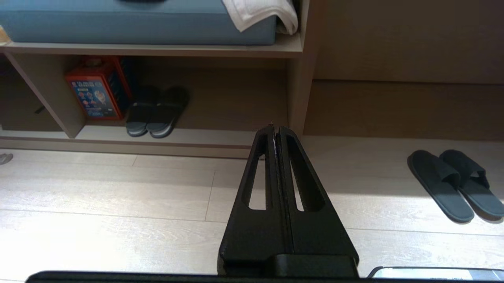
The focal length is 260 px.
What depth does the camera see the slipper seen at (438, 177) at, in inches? 32.8 inches
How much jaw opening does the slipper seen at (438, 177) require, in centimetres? 11.0 centimetres
